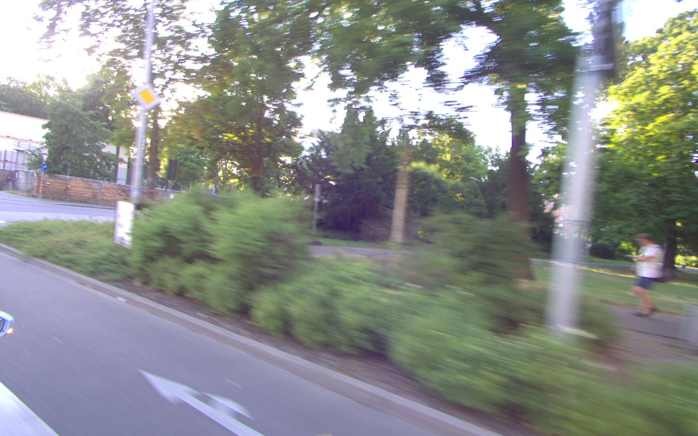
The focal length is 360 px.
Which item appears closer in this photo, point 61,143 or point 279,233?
point 279,233

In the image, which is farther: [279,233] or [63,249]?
[63,249]

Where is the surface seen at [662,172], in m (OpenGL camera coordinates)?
(23.70, 4.08, -27.22)

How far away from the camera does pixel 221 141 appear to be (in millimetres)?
19835

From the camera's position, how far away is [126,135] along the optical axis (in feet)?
34.2

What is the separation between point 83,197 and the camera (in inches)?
1290

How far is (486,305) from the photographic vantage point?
16.3ft

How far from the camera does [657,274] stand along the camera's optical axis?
795 centimetres

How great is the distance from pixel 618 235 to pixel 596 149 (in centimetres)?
2830

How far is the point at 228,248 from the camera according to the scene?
4.71 m

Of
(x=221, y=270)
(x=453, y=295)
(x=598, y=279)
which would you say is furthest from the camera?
(x=598, y=279)

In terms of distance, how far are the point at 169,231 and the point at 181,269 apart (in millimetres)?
618

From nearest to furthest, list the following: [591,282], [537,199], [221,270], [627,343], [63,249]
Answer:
[221,270] < [627,343] < [63,249] < [591,282] < [537,199]

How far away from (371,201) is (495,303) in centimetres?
1787

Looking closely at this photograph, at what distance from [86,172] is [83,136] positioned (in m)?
5.07

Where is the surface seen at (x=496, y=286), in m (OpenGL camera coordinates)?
(2.54, -0.99, -6.26)

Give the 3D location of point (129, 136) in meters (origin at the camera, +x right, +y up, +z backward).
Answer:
(-6.23, 2.50, -10.12)

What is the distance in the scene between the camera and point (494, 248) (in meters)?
5.75

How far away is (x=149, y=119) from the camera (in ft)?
31.7

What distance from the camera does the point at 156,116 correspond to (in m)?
10.1

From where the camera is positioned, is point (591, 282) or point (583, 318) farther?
point (591, 282)

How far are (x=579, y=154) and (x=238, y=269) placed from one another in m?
4.32

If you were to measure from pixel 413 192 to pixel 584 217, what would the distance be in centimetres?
2618
